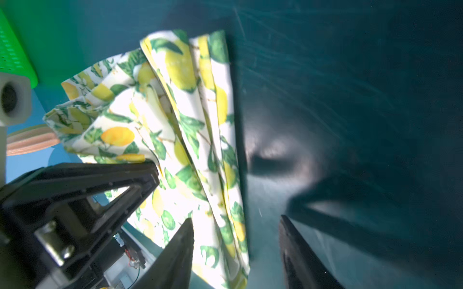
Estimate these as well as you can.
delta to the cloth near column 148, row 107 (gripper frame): Left: 5 cm, up: 6 cm, forward: 3 cm.
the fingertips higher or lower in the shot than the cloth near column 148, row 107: Lower.
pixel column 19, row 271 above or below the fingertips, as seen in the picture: Below.
